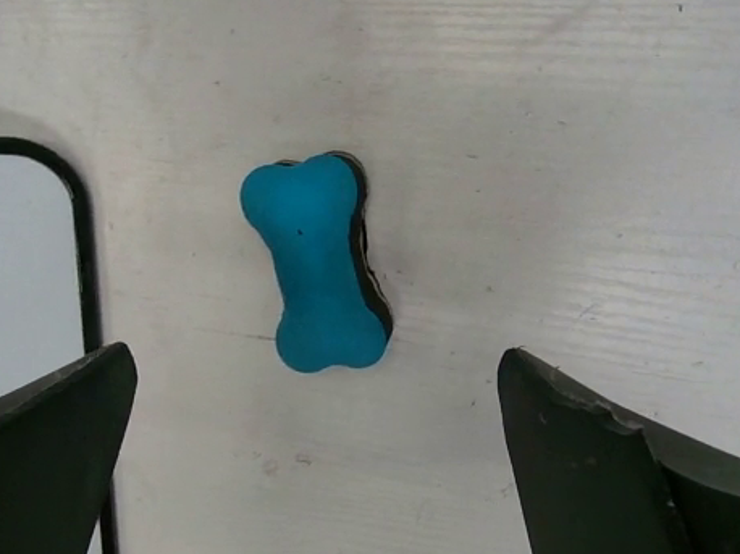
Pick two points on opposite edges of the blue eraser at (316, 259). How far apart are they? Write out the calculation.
Actual size ≈ 7.0 cm
Opposite edges: (297, 161), (337, 366)
Size in pixels = √((337 - 297)² + (366 - 161)²) = 209 px
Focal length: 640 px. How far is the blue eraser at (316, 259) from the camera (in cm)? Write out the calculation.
Distance from the camera = focal length × actual size / size in pixels = 640 × 7.0 / 209 = 21.4 cm
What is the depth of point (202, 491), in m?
0.271
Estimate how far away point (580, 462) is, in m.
0.099
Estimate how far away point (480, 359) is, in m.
0.228
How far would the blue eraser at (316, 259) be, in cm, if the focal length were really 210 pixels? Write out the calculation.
Distance from the camera = focal length × actual size / size in pixels = 210 × 7.0 / 209 = 7.0 cm
